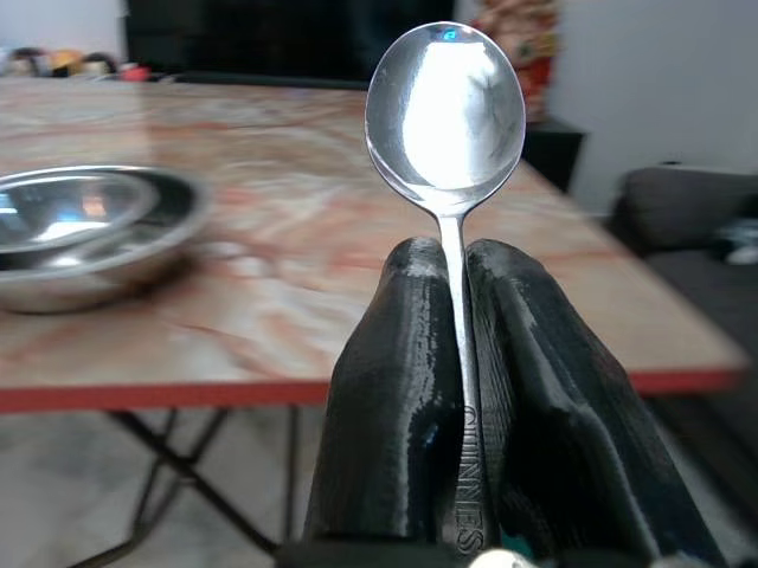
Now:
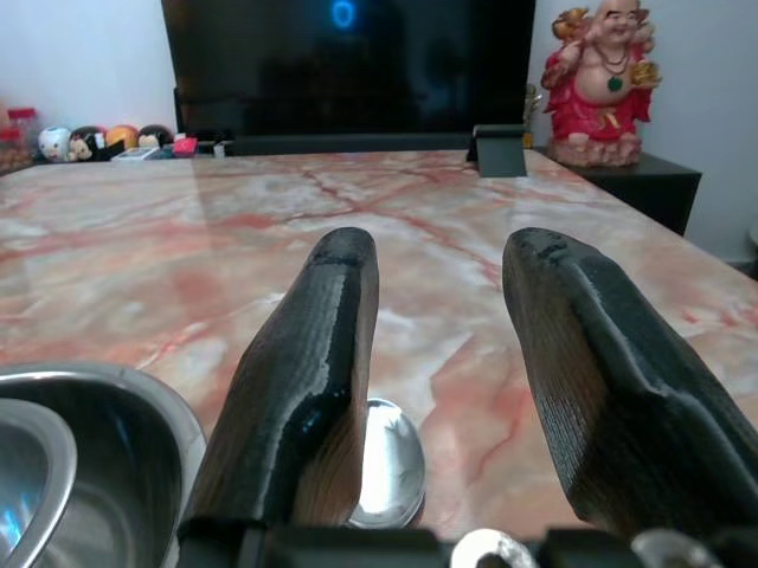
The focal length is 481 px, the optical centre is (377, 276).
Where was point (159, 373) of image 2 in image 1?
hidden
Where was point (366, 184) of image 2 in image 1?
[301, 109]
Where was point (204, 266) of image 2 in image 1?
[180, 148]
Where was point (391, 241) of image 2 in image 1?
[313, 142]
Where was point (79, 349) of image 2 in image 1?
hidden
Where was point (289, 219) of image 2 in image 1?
[238, 127]
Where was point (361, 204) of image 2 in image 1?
[296, 121]
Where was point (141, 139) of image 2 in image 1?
[86, 65]
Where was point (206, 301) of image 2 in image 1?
[186, 164]
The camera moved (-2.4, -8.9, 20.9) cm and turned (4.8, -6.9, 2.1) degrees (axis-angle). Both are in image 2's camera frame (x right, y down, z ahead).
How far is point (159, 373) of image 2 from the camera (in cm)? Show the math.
Match in image 1: hidden, so can't triangulate
Depth ≈ 26.6 cm
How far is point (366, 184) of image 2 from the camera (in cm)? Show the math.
Match in image 1: (301, 109)
Lens distortion: small
Without the rotation = (301, 109) rotated by (-4.8, 6.9, -2.1) degrees = (356, 156)
Shift in y = 156 - 184 = -28 px
Pixels from centre = 156 - 276 = -120 px
Depth = (focal length × move down - pixels from centre × move ahead) / shift = (481 × (-8.9) - (-120) × 20.9) / (-28) = (-4280.9 - (-2508)) / (-28) = -1772.9 / (-28) = 63.3 cm
